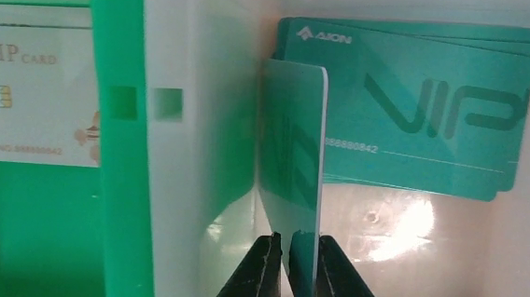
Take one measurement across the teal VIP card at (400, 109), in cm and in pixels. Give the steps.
Real span ≈ 5.5 cm
Endpoints: (390, 185), (411, 36)
Apparent span = √((411 − 390)² + (185 − 36)²) = 150 px
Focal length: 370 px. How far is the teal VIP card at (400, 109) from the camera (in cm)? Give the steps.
Depth = focal length × real span ÷ apparent span = 370 × 5.5 ÷ 150 = 13.6 cm
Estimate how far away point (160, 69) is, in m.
0.071
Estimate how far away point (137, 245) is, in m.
0.078
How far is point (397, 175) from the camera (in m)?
0.137
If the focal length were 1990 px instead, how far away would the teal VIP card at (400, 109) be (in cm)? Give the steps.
Depth = focal length × real span ÷ apparent span = 1990 × 5.5 ÷ 150 = 73.0 cm
